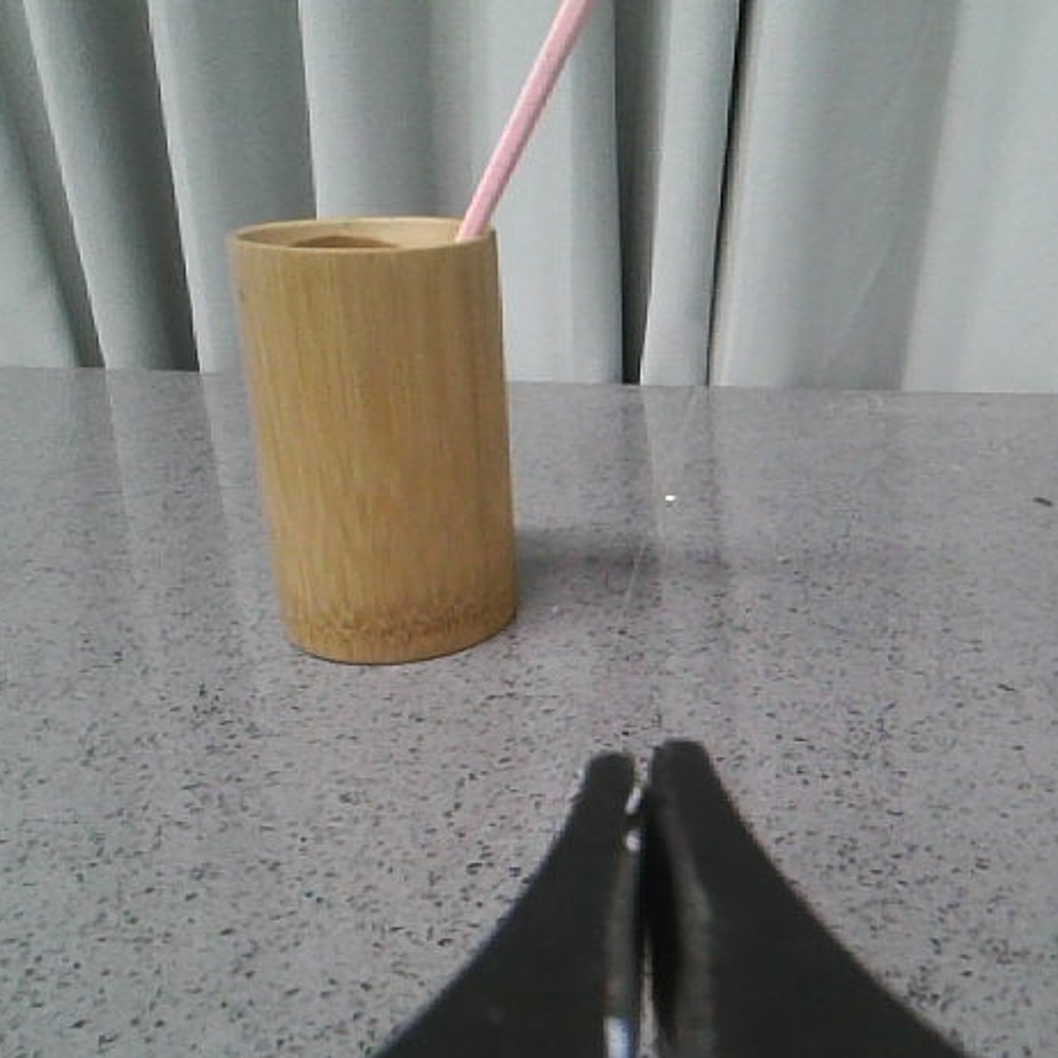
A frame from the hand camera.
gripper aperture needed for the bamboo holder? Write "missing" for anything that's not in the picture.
approximately 0.073 m
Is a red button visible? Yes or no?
no
